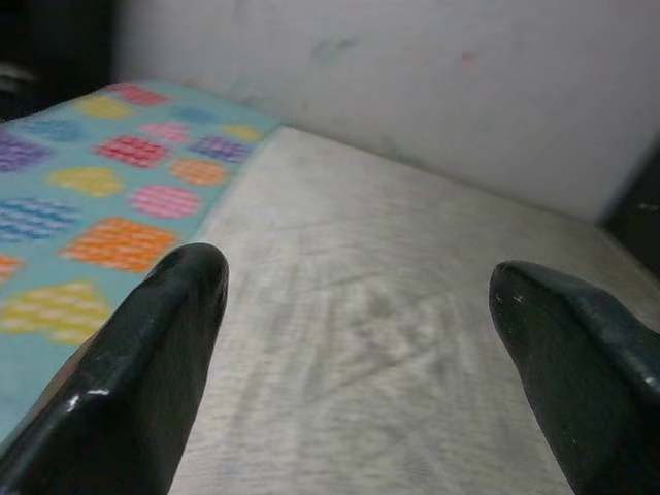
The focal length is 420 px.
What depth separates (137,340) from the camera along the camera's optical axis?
6.2 cm

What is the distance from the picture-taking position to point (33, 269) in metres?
0.595

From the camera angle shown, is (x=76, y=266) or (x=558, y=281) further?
(x=76, y=266)

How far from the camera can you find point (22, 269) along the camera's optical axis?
1.932ft

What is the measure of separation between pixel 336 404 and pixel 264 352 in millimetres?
125

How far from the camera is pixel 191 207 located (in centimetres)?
85.0

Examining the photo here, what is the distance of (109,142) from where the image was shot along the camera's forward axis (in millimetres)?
967

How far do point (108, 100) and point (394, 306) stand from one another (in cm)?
97.1

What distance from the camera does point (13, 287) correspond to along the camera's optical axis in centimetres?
55.8

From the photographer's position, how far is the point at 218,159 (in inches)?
41.95

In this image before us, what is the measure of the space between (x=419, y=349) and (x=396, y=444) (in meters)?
0.194

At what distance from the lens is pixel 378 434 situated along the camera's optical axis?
532mm

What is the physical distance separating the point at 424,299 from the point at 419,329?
0.095 m

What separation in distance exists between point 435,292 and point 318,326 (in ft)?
0.974

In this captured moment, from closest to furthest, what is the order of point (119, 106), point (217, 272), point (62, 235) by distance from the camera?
point (217, 272), point (62, 235), point (119, 106)

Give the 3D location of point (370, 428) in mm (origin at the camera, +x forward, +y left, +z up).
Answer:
(536, -47, -232)

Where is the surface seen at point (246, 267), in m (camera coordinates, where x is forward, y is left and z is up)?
(0.740, 0.154, -0.035)

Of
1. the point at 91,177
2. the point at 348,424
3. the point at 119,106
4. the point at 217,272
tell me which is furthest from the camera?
the point at 119,106

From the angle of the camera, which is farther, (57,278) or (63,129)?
(63,129)

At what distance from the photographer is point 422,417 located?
576 millimetres

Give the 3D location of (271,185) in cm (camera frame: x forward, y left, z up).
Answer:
(103.6, 15.4, 15.5)

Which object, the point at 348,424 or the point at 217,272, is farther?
the point at 348,424
